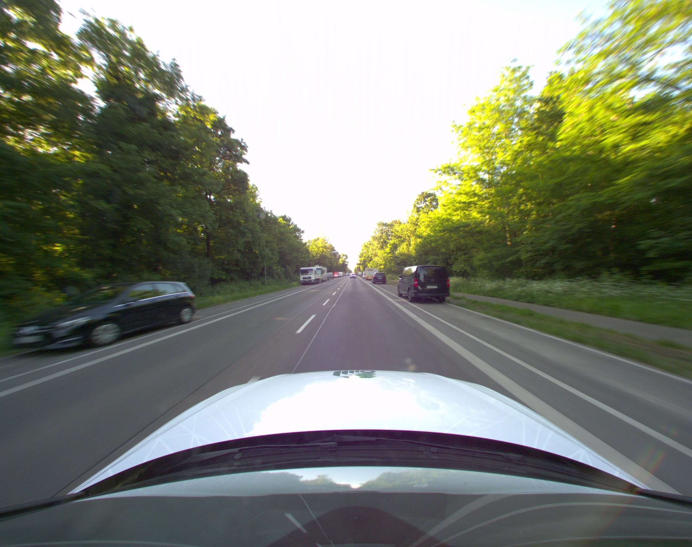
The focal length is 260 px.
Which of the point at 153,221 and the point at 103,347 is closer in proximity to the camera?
the point at 103,347

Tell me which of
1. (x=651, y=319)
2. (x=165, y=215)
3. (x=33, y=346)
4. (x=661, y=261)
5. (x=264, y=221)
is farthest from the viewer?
(x=264, y=221)

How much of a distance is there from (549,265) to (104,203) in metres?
24.5

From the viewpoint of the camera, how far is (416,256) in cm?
3503

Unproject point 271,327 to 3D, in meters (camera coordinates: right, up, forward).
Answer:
(-2.35, -1.61, 7.64)

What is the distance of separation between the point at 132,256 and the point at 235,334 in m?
14.2

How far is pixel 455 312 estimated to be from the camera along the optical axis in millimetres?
10062

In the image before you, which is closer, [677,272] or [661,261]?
[677,272]

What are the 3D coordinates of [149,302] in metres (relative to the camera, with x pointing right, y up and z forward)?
(-5.99, -0.89, 7.68)

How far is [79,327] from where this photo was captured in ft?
19.8

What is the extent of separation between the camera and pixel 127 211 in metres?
14.0

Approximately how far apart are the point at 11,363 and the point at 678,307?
16.4 metres

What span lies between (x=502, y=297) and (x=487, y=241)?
598 centimetres

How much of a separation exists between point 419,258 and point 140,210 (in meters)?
30.7

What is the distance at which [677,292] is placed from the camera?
26.1 feet

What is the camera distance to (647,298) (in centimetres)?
861

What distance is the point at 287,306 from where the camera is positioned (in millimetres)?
12478

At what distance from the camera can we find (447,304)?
1228cm

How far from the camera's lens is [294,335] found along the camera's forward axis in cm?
650

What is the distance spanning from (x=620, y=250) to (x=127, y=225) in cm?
2823

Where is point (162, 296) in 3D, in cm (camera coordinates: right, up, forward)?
(-599, -76, 825)

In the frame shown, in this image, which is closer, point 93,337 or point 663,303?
point 93,337

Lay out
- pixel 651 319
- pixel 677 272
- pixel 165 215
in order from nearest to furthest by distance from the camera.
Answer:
pixel 651 319, pixel 677 272, pixel 165 215
